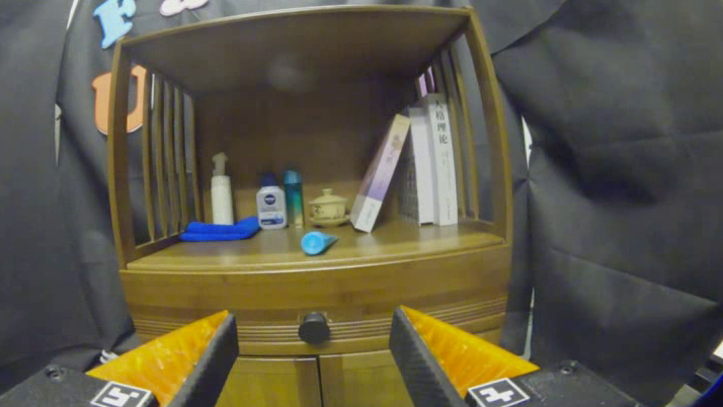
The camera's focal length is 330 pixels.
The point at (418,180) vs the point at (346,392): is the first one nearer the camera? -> no
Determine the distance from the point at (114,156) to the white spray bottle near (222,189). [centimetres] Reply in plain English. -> The real-world distance between the point at (114,156) and the white spray bottle near (222,189) is approximately 31.7 cm.
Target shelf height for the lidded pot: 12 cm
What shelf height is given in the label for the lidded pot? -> The label gives a shelf height of 12 cm.
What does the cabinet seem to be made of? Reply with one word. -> Wood
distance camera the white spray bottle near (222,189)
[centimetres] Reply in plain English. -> The white spray bottle near (222,189) sits 66.8 cm from the camera.
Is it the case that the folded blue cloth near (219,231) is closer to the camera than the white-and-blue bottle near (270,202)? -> yes
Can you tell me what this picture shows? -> A gripper with orange-faced fingers is in front of a wooden cabinet whose open shelf holds bottles, a blue cloth, a small lidded pot, a blue tube-like item and some books.
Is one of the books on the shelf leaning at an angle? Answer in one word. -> Yes
